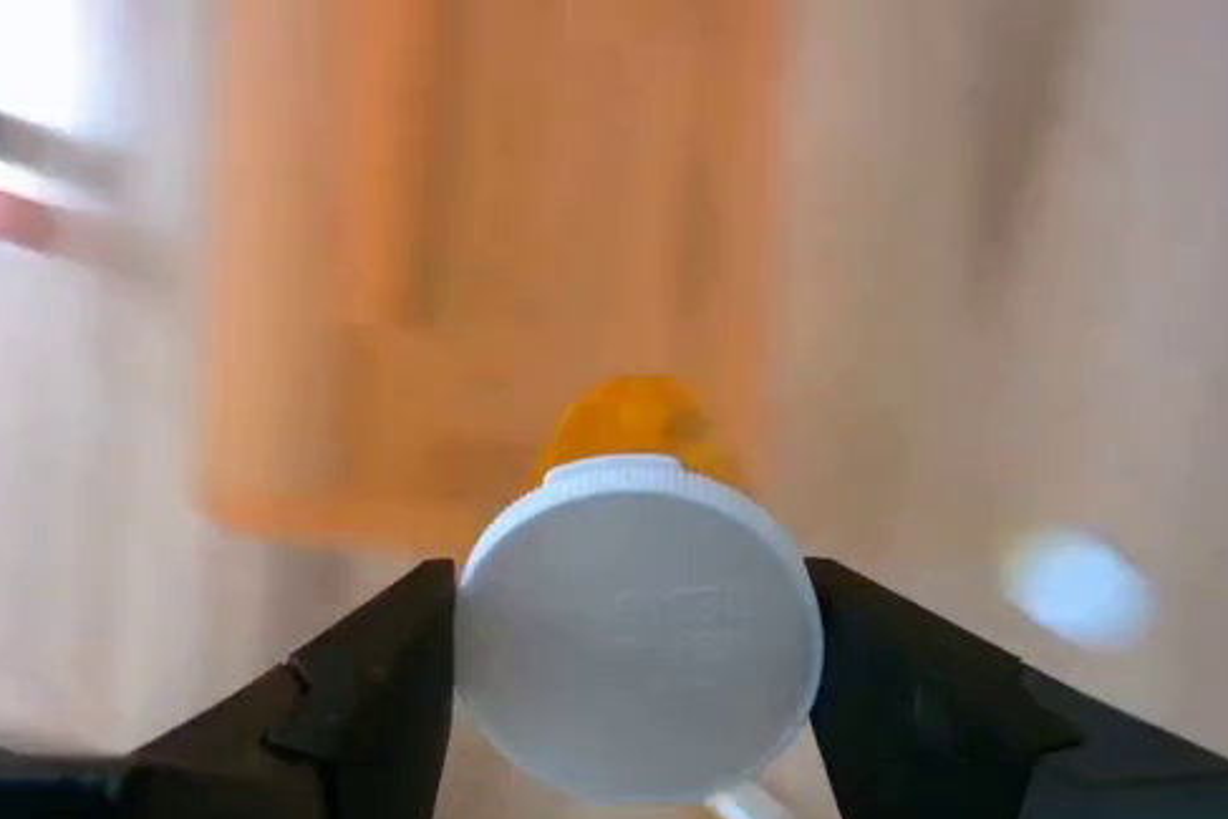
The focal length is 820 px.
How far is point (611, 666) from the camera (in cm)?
9.3
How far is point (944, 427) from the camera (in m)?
0.281
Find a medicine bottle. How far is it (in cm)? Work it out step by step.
Location: (636, 631)
Endpoints: (533, 486), (739, 782)
Span in pixels = √((739 − 533)² + (782 − 486)²) = 361 px
Physical span ≈ 4.2 cm
Distance = focal length × physical span ÷ span in pixels = 820 × 4.2 ÷ 361 = 9.5 cm
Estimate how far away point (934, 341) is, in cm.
28.0
